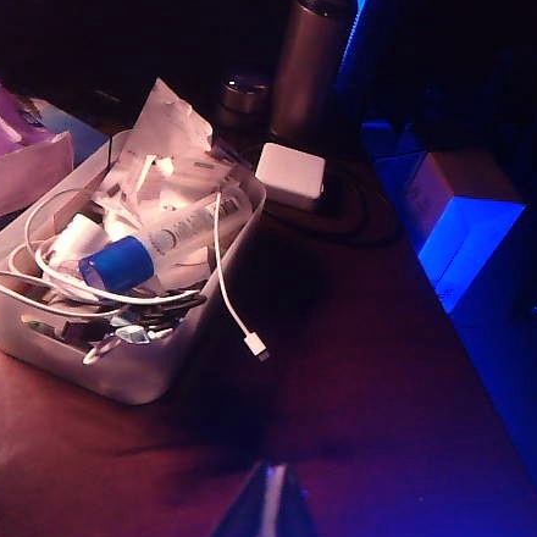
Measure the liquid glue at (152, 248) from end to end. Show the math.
Physical size ≈ 15.6 cm
Edge pixels: (87, 283), (248, 198)
Apparent size = √((248 - 87)² + (283 - 198)²) = 182 px
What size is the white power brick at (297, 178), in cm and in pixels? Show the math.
Physical size ≈ 7.7 cm
Edge pixels: (258, 167), (322, 186)
Apparent size = √((322 - 258)² + (186 - 167)²) = 67 px
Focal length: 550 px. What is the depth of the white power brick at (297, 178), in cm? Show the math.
Depth = focal length · physical size / apparent size = 550 · 7.7 / 67 = 63.2 cm
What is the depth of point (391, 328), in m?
0.560
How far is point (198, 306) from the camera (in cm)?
41.5
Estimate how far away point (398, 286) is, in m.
0.606
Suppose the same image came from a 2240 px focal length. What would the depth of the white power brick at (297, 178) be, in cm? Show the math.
Depth = focal length · physical size / apparent size = 2240 · 7.7 / 67 = 257.4 cm
